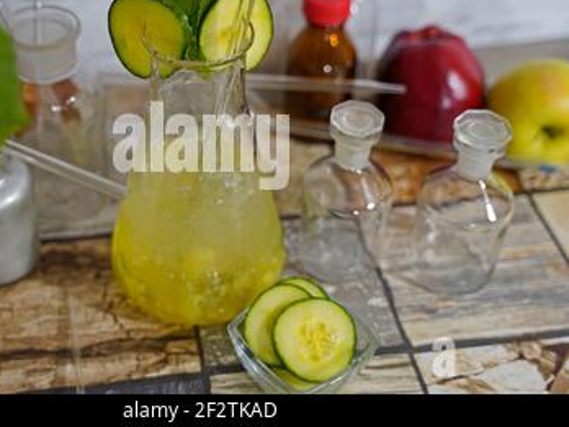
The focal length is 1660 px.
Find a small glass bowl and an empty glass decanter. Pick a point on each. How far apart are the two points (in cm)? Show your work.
Small glass bowl: pixel (316, 388), depth ≈ 97.3 cm
Empty glass decanter: pixel (463, 210), depth ≈ 109.4 cm
Offset in the image plane ≈ 14.6 cm
Depth offset = 109.4 − 97.3 = 12.1 cm
Straight-line distance = √(offset in the image plane² + depth offset²) = √(14.6² + 12.1²) = 19.0 cm
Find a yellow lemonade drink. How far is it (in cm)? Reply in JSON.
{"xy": [197, 244], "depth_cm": 99.1}
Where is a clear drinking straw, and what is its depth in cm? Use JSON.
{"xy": [23, 156], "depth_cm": 101.5}
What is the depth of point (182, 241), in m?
0.991
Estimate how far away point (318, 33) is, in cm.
114.2
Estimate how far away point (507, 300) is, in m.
1.052
